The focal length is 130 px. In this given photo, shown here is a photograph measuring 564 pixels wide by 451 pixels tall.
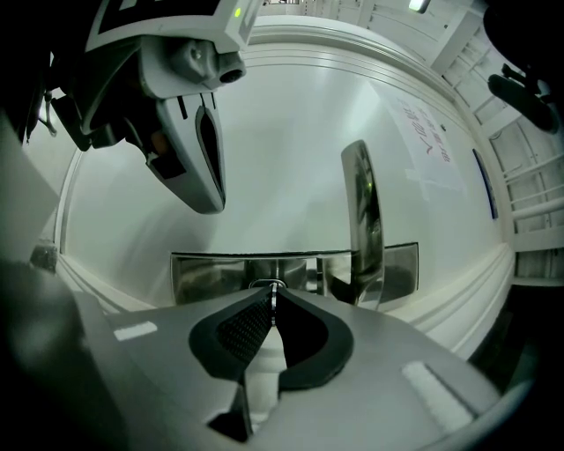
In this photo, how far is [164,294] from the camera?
0.448 ft

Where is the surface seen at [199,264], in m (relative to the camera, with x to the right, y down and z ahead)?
(-0.096, 0.050, 0.139)

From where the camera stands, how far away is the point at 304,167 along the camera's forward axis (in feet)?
0.524

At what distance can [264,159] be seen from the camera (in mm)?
163

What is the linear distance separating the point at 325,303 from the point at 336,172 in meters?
0.149

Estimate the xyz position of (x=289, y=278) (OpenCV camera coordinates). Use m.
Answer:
(0.009, 0.058, 0.132)

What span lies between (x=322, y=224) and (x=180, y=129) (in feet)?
0.487

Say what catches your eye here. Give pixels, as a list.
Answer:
- key (273, 299)
- paper notice (428, 141)

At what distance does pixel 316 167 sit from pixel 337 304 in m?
0.150

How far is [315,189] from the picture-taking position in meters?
0.156

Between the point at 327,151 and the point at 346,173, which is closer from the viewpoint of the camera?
the point at 346,173

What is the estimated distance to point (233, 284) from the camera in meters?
0.134

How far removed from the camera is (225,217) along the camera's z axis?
0.153 meters

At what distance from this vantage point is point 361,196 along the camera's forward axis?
0.276 ft

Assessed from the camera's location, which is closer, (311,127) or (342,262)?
(342,262)

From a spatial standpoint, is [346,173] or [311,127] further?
[311,127]

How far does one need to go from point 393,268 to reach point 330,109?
0.255 metres

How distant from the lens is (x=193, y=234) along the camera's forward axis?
0.150 metres
